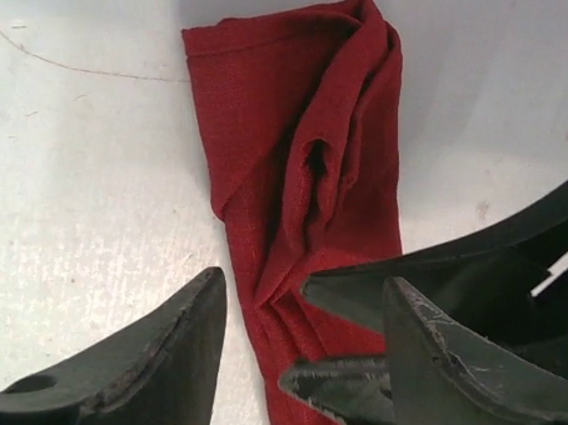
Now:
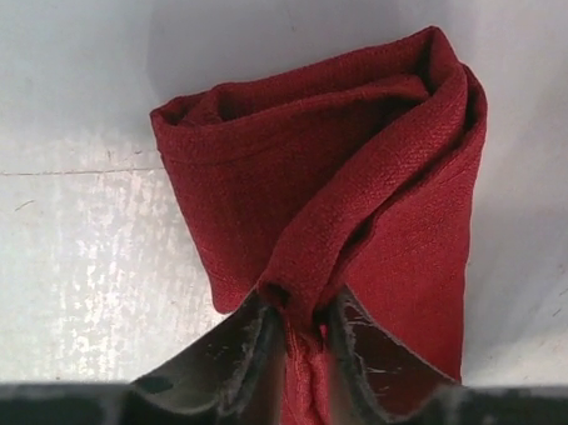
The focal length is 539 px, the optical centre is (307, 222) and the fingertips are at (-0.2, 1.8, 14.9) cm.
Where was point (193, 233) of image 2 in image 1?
[203, 124]
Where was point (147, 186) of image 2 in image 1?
[166, 95]
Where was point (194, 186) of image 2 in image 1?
[212, 73]
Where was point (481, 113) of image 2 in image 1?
[395, 36]
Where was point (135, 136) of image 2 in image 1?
[165, 52]
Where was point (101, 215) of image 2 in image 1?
[132, 117]
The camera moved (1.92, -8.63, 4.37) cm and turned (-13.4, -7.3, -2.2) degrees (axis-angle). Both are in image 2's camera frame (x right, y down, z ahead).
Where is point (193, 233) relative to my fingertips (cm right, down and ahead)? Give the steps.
Same point in image 1: (203, 124)
Lens distortion: small
Corrected for the turn = (203, 124) rotated by (13.4, 7.3, 2.2) degrees = (275, -15)
Shift in y = -15 − 233 = -248 px
Pixels from centre = -15 − 222 = -237 px
Depth = (focal length × move down − pixels from centre × move ahead) ÷ shift = (539 × (-8.63) − (-237) × 4.37) ÷ (-248) = (-4651.57 − (-1035.69)) ÷ (-248) = -3615.88 ÷ (-248) = 14.6 cm
Right of the camera = (x − centre x) × depth ÷ focal length = (193 − 307) × 14.6 ÷ 539 = -3.1 cm
Down from the camera = (y − centre y) × depth ÷ focal length = (233 − 222) × 14.6 ÷ 539 = 0.3 cm
From the fingertips = (right, down, depth) − fingertips = (-3.1, 0.3, 14.6) − (-0.2, 1.8, 14.9) = (-2.9, -1.5, -0.3) cm
Is that point where the fingertips would close? maybe
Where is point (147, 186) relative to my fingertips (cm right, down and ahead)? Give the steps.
Same point in image 1: (166, 95)
Lens distortion: small
Corrected for the turn = (166, 95) rotated by (13.4, 7.3, 2.2) degrees = (236, -48)
Shift in y = -48 − 186 = -234 px
Pixels from centre = -48 − 222 = -270 px
Depth = (focal length × move down − pixels from centre × move ahead) ÷ shift = (539 × (-8.63) − (-270) × 4.37) ÷ (-234) = (-4651.57 − (-1179.9)) ÷ (-234) = -3471.67 ÷ (-234) = 14.8 cm
Right of the camera = (x − centre x) × depth ÷ focal length = (147 − 307) × 14.8 ÷ 539 = -4.4 cm
Down from the camera = (y − centre y) × depth ÷ focal length = (186 − 222) × 14.8 ÷ 539 = -1.0 cm
From the fingertips = (right, down, depth) − fingertips = (-4.4, -1.0, 14.8) − (-0.2, 1.8, 14.9) = (-4.2, -2.8, -0.1) cm
Is that point where the fingertips would close? no
